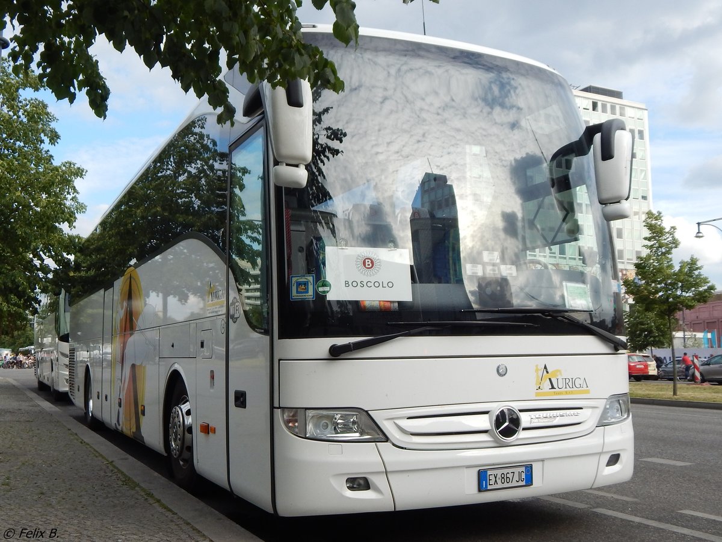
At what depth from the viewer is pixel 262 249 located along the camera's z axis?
5234 millimetres

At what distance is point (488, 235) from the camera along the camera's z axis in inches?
209

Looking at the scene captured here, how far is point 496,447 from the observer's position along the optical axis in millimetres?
5055

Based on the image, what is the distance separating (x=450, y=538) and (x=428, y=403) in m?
1.33

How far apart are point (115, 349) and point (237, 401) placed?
5927 mm

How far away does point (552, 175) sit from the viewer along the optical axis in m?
5.74

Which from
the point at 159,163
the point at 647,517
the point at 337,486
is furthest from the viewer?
the point at 159,163

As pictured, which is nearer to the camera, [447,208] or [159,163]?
[447,208]

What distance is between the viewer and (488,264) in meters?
5.25

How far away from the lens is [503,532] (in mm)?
5863

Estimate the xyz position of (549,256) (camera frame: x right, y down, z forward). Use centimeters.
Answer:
(129, -10, 552)

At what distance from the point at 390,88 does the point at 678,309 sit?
77.2ft

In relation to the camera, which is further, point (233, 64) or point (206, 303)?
point (206, 303)

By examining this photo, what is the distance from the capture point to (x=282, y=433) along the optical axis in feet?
16.0

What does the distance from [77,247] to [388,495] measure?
68.2ft

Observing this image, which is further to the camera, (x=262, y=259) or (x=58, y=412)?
(x=58, y=412)

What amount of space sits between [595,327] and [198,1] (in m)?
3.38

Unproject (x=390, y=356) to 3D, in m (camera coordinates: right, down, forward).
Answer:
(0.18, 0.52, 4.93)

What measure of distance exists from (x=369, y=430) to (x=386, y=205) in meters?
1.42

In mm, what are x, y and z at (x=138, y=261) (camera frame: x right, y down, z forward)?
(-2671, -112, 9672)

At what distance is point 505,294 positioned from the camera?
17.3ft

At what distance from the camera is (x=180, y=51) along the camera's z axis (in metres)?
5.34

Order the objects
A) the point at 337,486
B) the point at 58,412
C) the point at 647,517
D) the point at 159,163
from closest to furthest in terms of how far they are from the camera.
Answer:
the point at 337,486 → the point at 647,517 → the point at 159,163 → the point at 58,412
